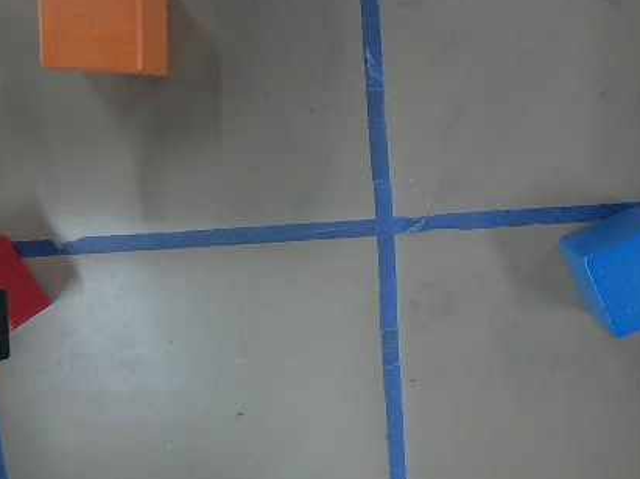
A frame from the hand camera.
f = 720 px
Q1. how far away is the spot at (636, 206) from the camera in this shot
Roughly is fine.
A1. around 16 inches

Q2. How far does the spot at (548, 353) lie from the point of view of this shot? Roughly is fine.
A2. around 17 inches

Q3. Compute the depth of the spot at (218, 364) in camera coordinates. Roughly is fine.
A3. around 17 inches

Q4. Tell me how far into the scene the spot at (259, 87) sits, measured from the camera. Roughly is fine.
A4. around 16 inches

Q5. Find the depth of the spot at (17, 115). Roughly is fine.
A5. around 16 inches

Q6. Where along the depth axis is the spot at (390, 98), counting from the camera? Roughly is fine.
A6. around 16 inches

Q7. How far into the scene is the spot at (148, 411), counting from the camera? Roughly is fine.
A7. around 17 inches

